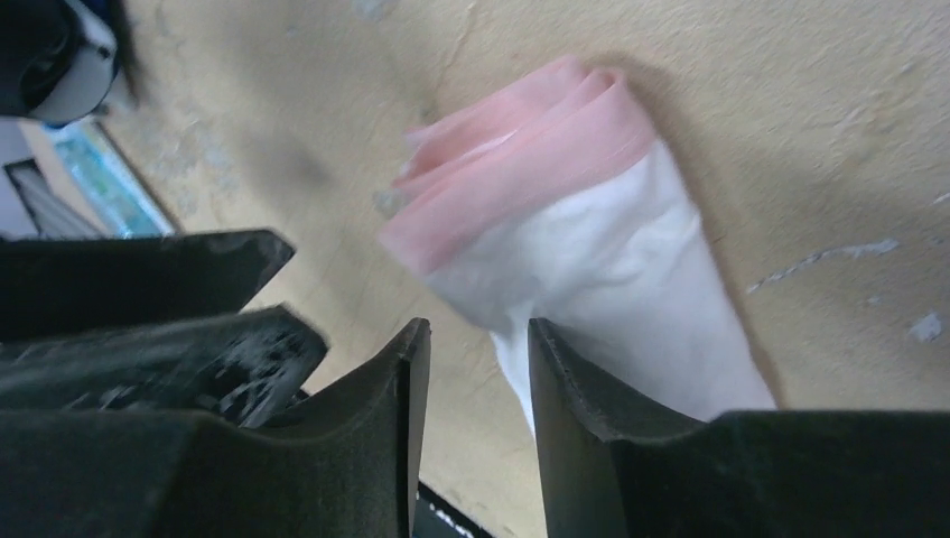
Q: Compute the distance between the fingertips and the pink waistband at pixel (549, 137). Use millimeters.
A: About 67 mm.
Q: Is the fabric at pixel (546, 226) sitting left or right of the fingertips?
A: Right.
